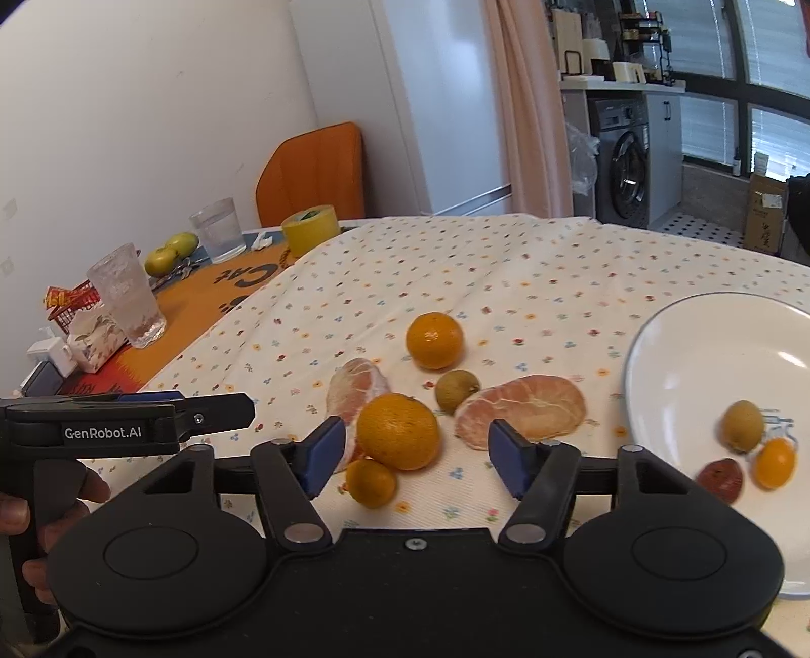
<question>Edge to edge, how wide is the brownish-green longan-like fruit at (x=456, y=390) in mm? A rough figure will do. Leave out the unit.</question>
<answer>27</answer>
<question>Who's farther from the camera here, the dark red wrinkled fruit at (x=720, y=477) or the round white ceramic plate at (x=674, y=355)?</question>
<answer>round white ceramic plate</answer>
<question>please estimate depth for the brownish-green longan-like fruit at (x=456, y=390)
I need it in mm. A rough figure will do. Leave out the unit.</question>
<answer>210</answer>
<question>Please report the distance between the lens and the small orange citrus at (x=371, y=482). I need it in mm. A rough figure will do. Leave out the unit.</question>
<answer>175</answer>
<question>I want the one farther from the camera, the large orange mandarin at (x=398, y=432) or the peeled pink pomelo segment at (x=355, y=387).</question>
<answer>peeled pink pomelo segment</answer>
